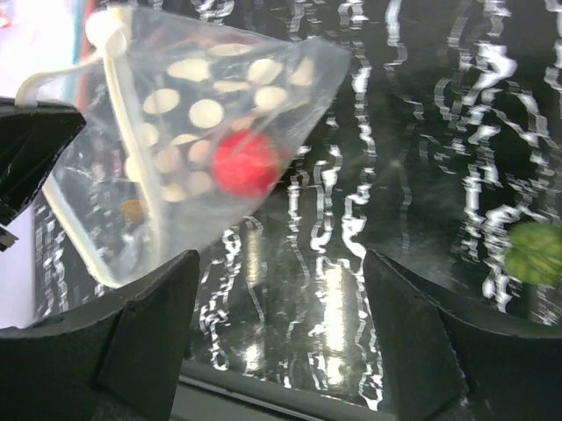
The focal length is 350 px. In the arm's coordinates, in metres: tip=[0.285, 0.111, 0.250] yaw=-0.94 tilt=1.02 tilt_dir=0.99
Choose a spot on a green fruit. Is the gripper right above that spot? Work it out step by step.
Green fruit: at (533, 260)
Spot straight below the gripper: (400, 242)
Error right in the picture ≈ 0.113 m
Error up in the picture ≈ -0.015 m
Picture right, in the arm's axes = (cos(yaw), sin(yaw)) = (cos(-0.94), sin(-0.94)) = (0.590, -0.808)
Picture up, in the arm's axes = (-sin(yaw), cos(yaw)) = (0.808, 0.590)
Move = error right × picture right + error up × picture up = 0.113 × (0.590, -0.808) + (-0.015) × (0.808, 0.590) = (0.055, -0.100) m
New position = tip + move = (0.285, 0.111) + (0.055, -0.100) = (0.340, 0.011) m
Length of the move = √(0.055² + (-0.100)²) = 0.114 m
Lined up (within 0.02 m)? 0.114 ≥ 0.02, so no
